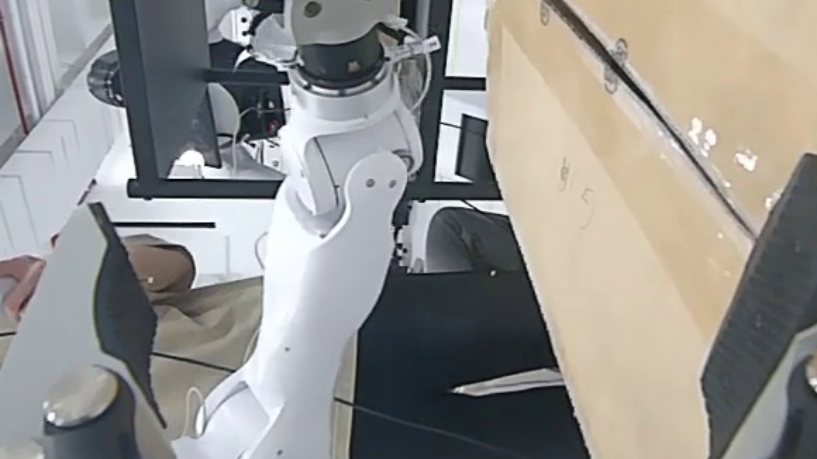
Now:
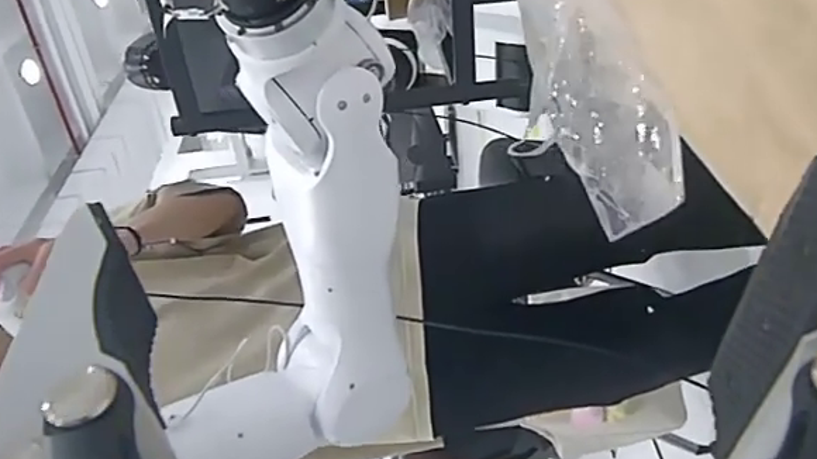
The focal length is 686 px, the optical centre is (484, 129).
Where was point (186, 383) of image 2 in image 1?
hidden
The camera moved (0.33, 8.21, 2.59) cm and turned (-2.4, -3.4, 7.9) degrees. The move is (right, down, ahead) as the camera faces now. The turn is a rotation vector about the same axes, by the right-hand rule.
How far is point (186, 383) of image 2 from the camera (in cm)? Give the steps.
Match in image 1: hidden, so can't triangulate
Estimated depth ≈ 80.4 cm
